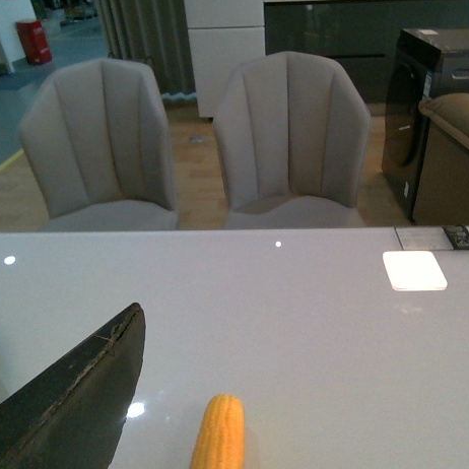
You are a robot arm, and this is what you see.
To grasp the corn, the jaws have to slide left.
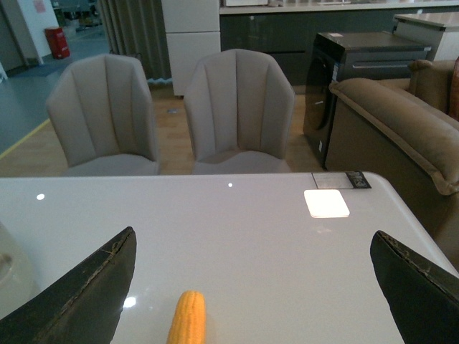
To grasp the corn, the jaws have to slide left.
